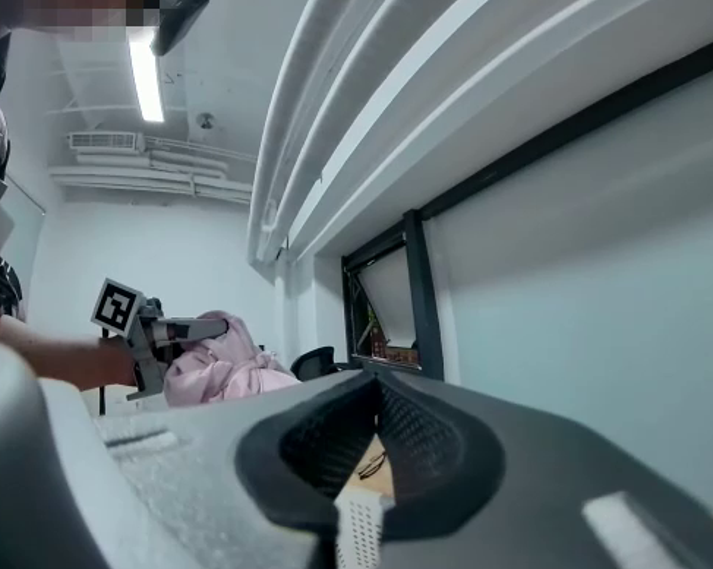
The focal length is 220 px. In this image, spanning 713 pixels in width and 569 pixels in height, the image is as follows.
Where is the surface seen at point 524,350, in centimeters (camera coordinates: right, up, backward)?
(66.8, -27.9, -73.5)

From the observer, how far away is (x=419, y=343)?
3.647 ft

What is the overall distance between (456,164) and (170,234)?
314.4 cm

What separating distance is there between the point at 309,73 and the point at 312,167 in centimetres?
51.2

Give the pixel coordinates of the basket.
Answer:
(357, 534)

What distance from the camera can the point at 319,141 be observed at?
87.5 centimetres

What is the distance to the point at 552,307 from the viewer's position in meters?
0.639

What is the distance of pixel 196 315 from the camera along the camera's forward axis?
2348 mm

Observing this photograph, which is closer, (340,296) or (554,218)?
(554,218)

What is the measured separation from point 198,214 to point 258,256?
1.018m

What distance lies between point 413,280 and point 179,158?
2.882 metres

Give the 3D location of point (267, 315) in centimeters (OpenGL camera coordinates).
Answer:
(-114.6, -40.3, -276.0)

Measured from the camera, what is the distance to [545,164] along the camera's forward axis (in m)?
0.610

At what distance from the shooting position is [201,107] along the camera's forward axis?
1.636 m

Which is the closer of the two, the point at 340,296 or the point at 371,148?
the point at 371,148

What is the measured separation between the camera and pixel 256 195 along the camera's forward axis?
1284 millimetres

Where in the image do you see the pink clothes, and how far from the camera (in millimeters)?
(223,370), 265 millimeters

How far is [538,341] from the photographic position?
688mm

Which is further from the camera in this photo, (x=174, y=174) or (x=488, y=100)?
(x=174, y=174)
